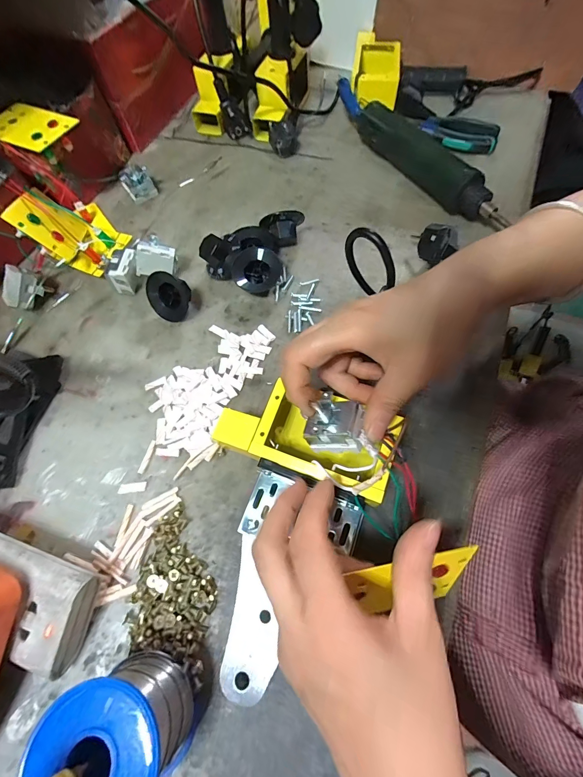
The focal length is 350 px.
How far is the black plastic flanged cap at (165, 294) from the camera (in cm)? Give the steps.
Edge pixels: (168, 273), (168, 322)
Actual size ≈ 4.9 cm
Size in pixels = 322 − 273 = 49 px
Depth = focal length × actual size / size in pixels = 350 × 4.9 / 49 = 35.0 cm
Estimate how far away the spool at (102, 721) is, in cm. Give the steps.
Edge pixels: (18, 776), (210, 676)
Actual size ≈ 11.8 cm
Size in pixels = √((210 − 18)² + (776 − 676)²) = 216 px
Depth = focal length × actual size / size in pixels = 350 × 11.8 / 216 = 19.1 cm
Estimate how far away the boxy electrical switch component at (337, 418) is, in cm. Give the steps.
Edge pixels: (327, 392), (327, 452)
Actual size ≈ 4.0 cm
Size in pixels = 452 − 392 = 60 px
Depth = focal length × actual size / size in pixels = 350 × 4.0 / 60 = 23.3 cm
